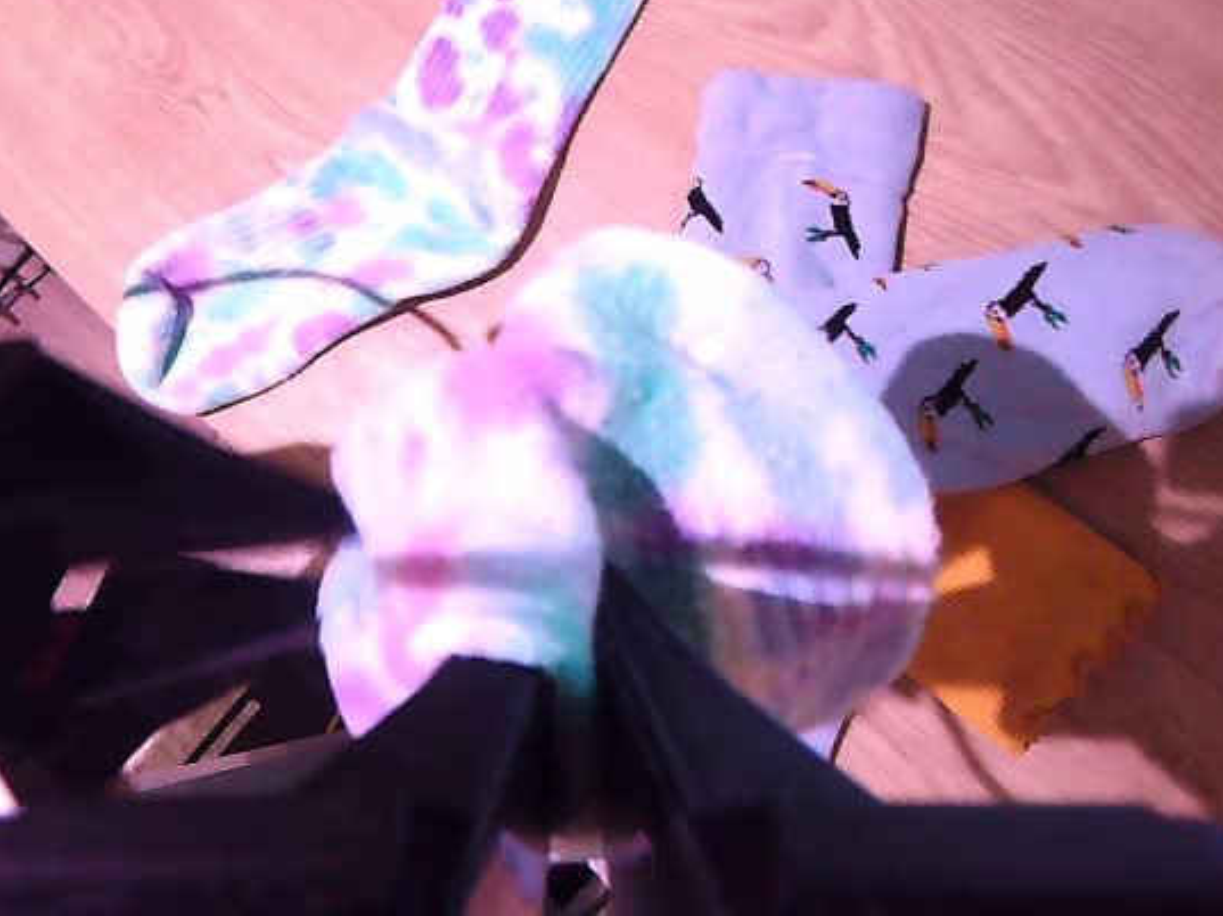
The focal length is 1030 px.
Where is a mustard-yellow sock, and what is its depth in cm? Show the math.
Location: (1021, 609)
Endpoints: (940, 697), (1072, 515)
Size in pixels = √((1072 − 940)² + (697 − 515)²) = 225 px
True size ≈ 7.3 cm
Depth = focal length × true size ÷ size in pixels = 1030 × 7.3 ÷ 225 = 33.4 cm
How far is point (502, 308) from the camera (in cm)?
40.2
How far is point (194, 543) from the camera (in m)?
0.212
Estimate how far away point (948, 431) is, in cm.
33.3
